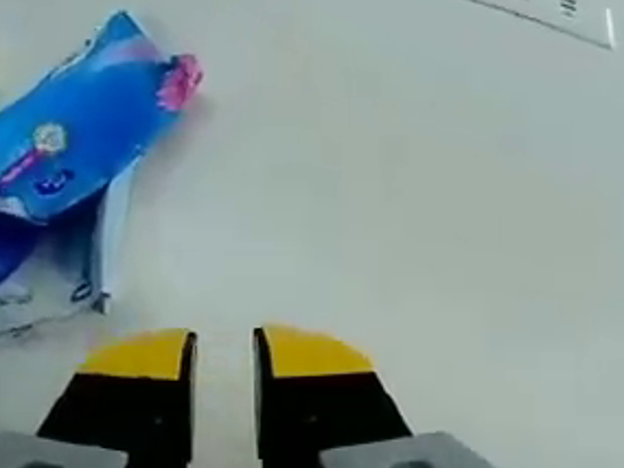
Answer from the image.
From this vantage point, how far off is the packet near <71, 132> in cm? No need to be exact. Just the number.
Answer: 20
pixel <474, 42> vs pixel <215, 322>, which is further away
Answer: pixel <474, 42>
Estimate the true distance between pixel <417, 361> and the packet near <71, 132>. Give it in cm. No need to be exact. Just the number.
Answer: 19
